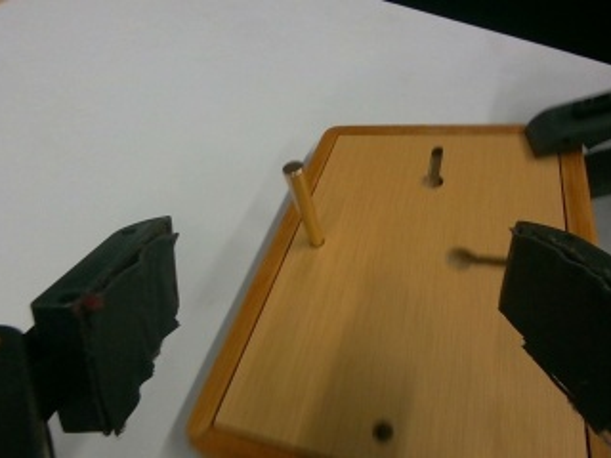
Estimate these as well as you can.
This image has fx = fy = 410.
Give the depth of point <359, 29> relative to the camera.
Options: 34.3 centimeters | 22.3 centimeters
34.3 centimeters
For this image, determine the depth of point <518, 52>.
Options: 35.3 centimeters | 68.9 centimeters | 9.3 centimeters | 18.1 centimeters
35.3 centimeters
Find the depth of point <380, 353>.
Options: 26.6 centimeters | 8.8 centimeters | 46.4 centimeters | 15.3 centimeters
15.3 centimeters
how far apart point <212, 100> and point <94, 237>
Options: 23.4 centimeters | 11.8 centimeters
11.8 centimeters
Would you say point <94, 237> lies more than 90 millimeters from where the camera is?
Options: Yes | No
Yes
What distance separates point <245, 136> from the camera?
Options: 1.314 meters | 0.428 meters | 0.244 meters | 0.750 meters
0.244 meters
